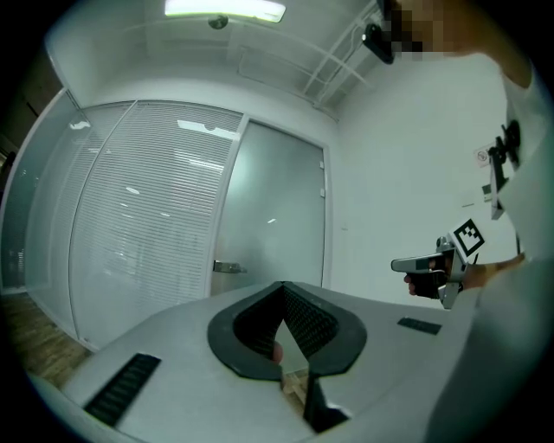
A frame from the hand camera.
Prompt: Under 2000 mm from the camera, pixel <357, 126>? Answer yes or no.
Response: Yes.

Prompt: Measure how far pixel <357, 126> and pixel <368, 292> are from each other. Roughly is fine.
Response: ~1782 mm.

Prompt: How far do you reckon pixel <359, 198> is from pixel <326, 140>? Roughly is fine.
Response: ~820 mm.

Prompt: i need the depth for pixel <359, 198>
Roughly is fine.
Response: ~1145 mm.

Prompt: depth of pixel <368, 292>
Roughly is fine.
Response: ~860 mm.

